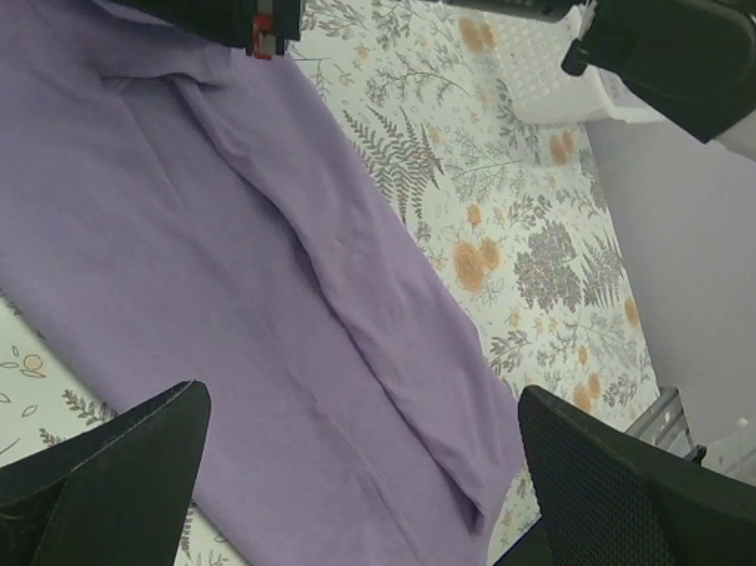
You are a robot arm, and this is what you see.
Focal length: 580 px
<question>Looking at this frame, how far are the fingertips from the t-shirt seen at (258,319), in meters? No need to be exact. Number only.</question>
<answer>0.21</answer>
